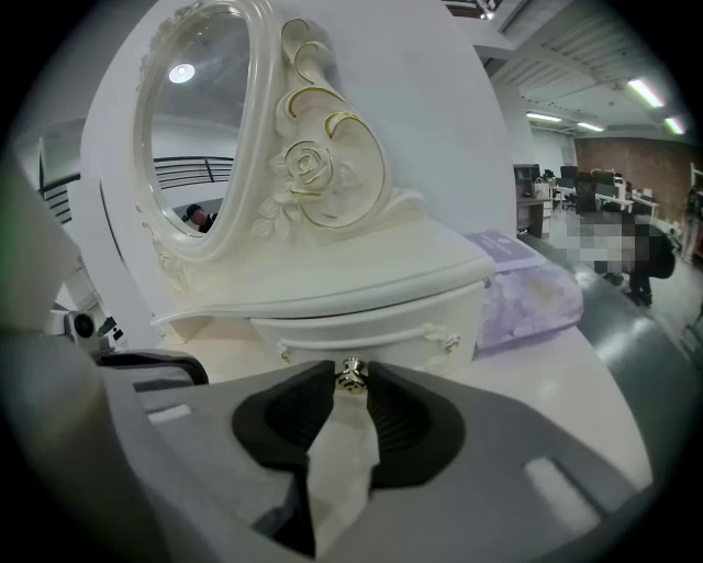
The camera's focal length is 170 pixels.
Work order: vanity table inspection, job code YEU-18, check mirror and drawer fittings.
what is distance of the drawer seen at <364, 331> to the camera
=> roughly 10.4 cm
Give the 3D distance separating the surface at <240, 212> and the drawer seen at <364, 331>.
=> roughly 24.6 cm
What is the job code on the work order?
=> YEU-18
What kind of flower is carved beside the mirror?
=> A rose
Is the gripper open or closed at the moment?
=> Nearly closed, around a knob
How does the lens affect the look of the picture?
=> The view has a curved fisheye distortion with dark corners.
